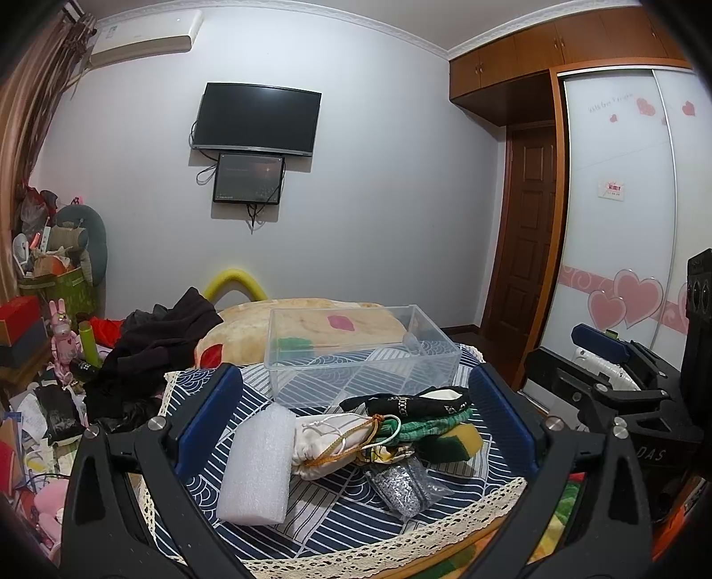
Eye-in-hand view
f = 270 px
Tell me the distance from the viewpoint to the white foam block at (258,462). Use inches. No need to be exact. 7
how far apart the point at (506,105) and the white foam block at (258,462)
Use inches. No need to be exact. 94
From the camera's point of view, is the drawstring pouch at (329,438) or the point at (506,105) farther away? point at (506,105)
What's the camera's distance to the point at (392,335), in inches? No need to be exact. 19
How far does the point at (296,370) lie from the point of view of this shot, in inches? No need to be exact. 12
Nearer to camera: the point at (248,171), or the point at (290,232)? point at (248,171)
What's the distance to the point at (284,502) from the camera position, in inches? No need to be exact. 6
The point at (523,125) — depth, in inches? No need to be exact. 68
